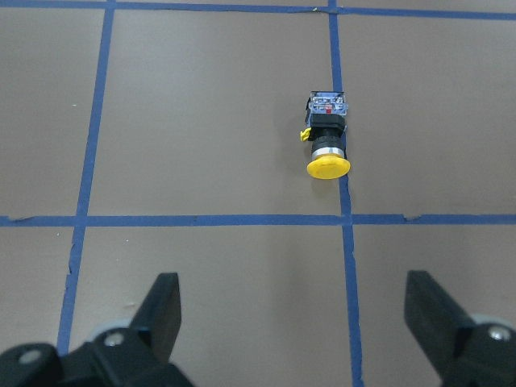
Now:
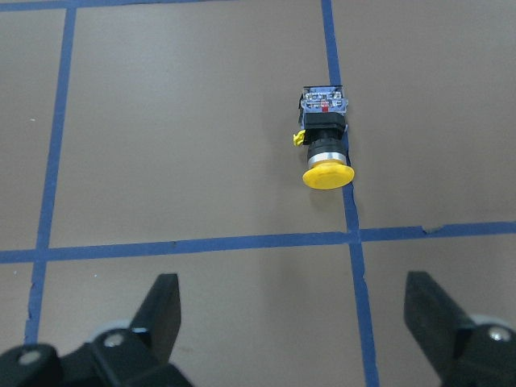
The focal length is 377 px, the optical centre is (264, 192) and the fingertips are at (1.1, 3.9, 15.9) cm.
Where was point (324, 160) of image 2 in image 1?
[326, 153]
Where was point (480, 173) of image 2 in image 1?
[454, 173]
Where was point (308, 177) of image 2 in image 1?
[311, 167]
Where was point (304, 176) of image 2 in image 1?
[308, 167]
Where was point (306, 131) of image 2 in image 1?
[312, 129]
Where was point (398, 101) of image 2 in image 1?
[390, 108]
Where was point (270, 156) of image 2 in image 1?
[279, 148]
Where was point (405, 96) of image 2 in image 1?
[396, 105]
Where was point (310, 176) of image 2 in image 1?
[313, 166]
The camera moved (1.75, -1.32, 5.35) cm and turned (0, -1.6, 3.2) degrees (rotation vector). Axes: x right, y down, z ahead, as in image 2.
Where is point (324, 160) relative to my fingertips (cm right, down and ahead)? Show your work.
Same point in image 1: (326, 153)
Lens distortion: small, but the shift is too small to rely on once the turn is undone
Depth by eye: about 27.7 cm
Right of the camera = (x - centre x) * depth / focal length = (324 - 264) * 27.7 / 377 = 4.4 cm
Down from the camera = (y - centre y) * depth / focal length = (160 - 192) * 27.7 / 377 = -2.4 cm
Offset = (right, down, depth) - fingertips = (4.4, -2.4, 27.7) - (1.1, 3.9, 15.9) = (3.3, -6.3, 11.8) cm
If I closed now, would that point be between the fingertips? no
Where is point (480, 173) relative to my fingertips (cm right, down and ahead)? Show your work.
Same point in image 1: (454, 173)
Lens distortion: small
Corrected for the turn = (454, 173) rotated by (0, 1.6, -3.2) degrees = (466, 162)
Disparity in x = 466 - 480 = -14 px
Pixels from centre = 466 - 264 = 202 px
Depth = (focal length * move right - pixels from centre * move ahead) / disparity = (377 * 1.75 - 202 * 5.35) / (-14) = (659.75 - 1080.7) / (-14) = -420.95 / (-14) = 30.1 cm
Right of the camera = (x - centre x) * depth / focal length = (480 - 264) * 30.1 / 377 = 17.2 cm
Down from the camera = (y - centre y) * depth / focal length = (173 - 192) * 30.1 / 377 = -1.5 cm
Offset = (right, down, depth) - fingertips = (17.2, -1.5, 30.1) - (1.1, 3.9, 15.9) = (16.1, -5.4, 14.2) cm
If I closed now, would that point be between the fingertips? no
